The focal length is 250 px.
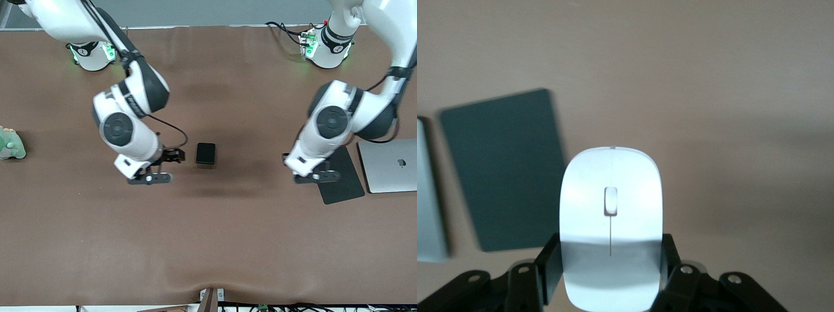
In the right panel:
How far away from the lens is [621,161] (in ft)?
0.46

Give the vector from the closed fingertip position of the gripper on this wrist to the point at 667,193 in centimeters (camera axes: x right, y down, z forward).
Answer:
(6.0, -1.9, 14.9)

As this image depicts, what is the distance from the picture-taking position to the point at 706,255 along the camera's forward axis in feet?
1.06

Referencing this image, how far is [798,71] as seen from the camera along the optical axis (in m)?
0.27

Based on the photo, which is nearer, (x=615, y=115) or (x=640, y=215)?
(x=640, y=215)

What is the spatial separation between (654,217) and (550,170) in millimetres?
213

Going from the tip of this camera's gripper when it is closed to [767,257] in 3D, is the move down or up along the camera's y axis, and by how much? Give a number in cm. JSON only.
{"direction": "down", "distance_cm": 6.2}

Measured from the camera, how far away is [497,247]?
1.174 ft

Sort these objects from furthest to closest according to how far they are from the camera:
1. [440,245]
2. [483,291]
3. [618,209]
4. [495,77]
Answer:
1. [440,245]
2. [495,77]
3. [618,209]
4. [483,291]

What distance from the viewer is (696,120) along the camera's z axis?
11.45 inches

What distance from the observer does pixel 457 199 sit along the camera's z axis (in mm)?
348

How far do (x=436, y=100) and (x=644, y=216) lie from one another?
32.9 centimetres

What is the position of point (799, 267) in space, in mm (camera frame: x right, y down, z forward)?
(214, 135, 313)

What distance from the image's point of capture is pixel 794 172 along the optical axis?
290 mm

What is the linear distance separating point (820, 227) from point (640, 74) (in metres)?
0.28

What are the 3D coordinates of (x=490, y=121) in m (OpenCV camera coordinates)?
(-0.174, -0.048, 0.318)

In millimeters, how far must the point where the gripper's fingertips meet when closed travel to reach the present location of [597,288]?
22

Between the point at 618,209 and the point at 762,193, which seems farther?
the point at 762,193

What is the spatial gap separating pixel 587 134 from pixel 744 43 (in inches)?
7.99

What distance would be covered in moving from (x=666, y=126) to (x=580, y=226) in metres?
0.19

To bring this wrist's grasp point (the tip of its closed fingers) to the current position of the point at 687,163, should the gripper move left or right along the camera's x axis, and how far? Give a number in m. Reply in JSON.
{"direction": "right", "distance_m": 0.082}

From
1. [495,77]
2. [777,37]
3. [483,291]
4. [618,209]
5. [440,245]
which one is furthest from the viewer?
[440,245]

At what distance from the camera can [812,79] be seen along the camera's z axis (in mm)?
268

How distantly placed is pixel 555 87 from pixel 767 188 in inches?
11.02

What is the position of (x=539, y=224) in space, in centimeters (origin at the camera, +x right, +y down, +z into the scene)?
(-12.0, 8.9, 34.2)

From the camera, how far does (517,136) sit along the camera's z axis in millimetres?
318

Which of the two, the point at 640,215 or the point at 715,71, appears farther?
the point at 715,71
